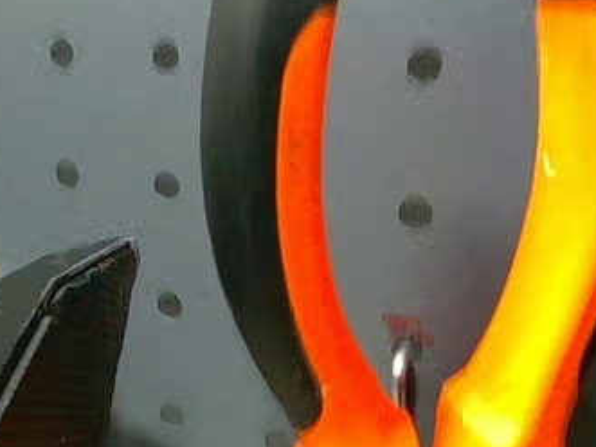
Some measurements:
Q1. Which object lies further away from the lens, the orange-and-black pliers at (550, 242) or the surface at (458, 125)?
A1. The surface at (458, 125).

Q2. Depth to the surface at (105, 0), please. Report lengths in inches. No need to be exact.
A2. 6in.

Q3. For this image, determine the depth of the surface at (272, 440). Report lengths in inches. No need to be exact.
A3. 6in.

